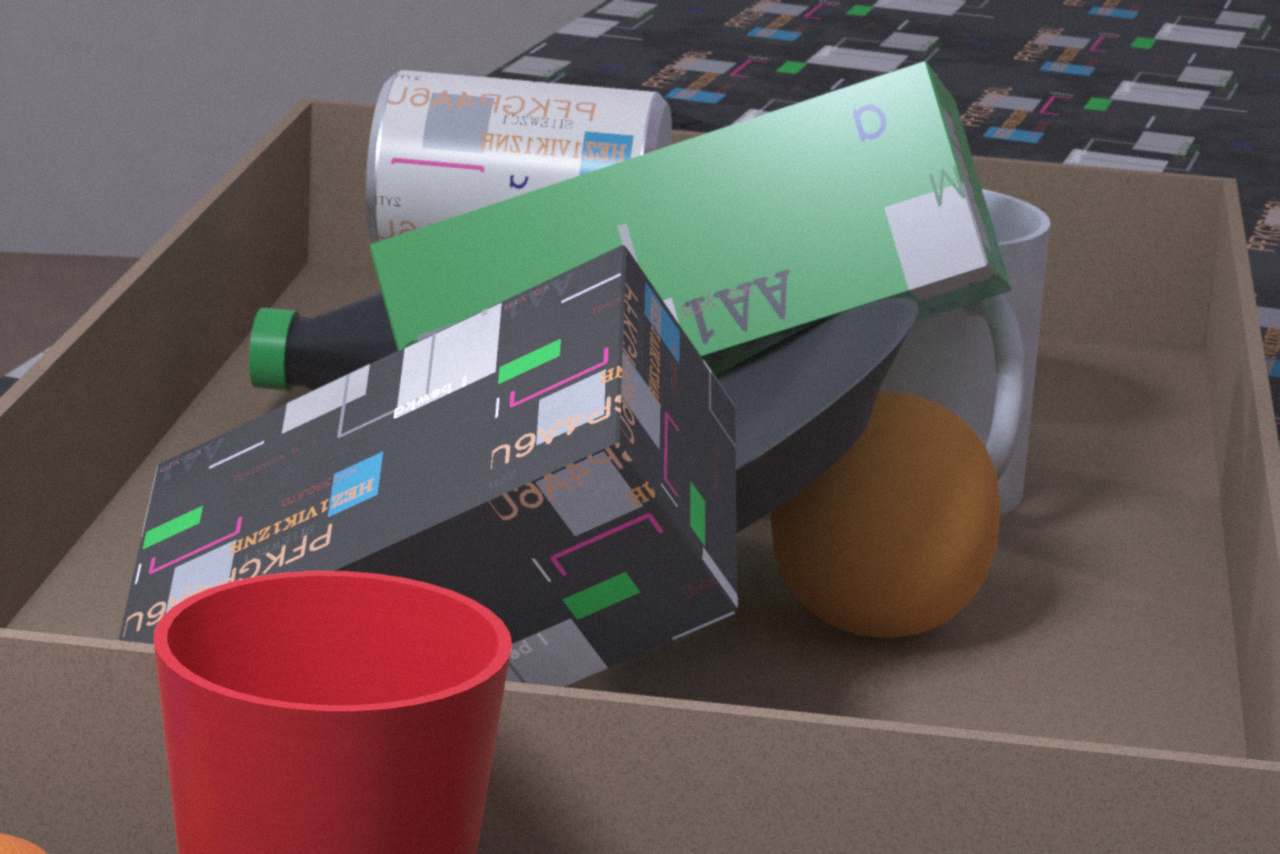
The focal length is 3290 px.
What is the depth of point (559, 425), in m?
0.86
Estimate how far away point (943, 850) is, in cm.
83.7
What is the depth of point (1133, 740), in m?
1.01
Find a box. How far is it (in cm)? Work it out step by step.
Pixel: (738, 224)
Edge pixels: (653, 151), (722, 371)
Size in pixels = sqrt((722 - 653)^2 + (371 - 151)^2) = 231 px
True size: about 7.9 cm
Depth = focal length * true size / size in pixels = 3290 * 7.9 / 231 = 112.5 cm
